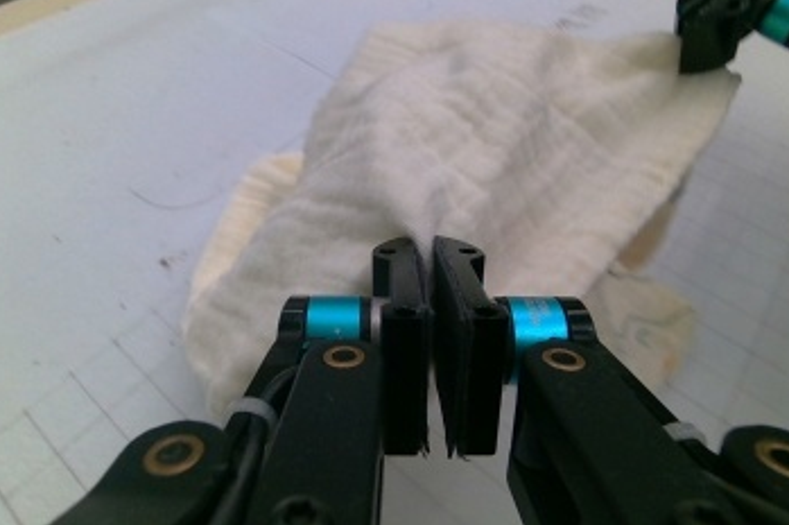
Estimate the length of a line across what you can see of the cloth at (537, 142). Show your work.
Real size ≈ 21.9 cm
Edges: (206, 250), (735, 78)
Apparent size = √((735 - 206)² + (250 - 78)²) = 556 px
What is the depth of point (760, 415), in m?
0.201
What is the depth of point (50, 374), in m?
0.197
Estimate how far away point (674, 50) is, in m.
0.161
